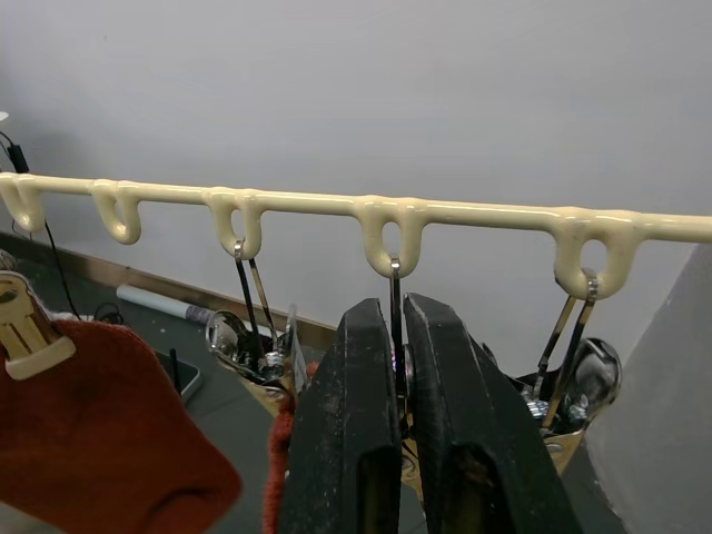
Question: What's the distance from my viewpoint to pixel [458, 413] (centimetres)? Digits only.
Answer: 6.2

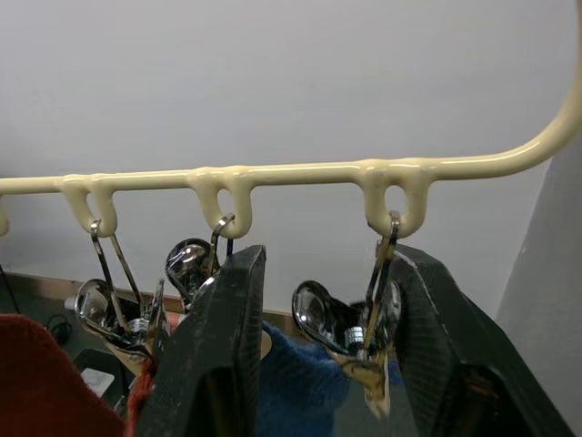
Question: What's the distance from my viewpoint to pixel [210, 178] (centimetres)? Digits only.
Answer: 10.3

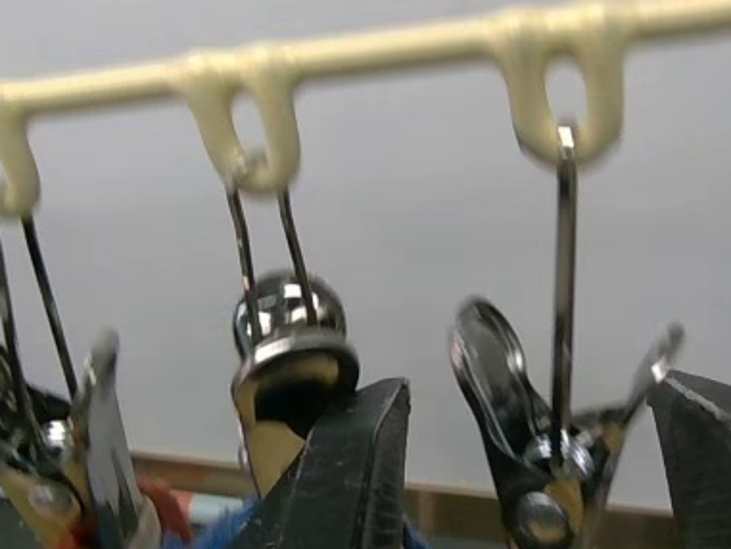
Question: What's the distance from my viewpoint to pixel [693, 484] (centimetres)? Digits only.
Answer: 8.2

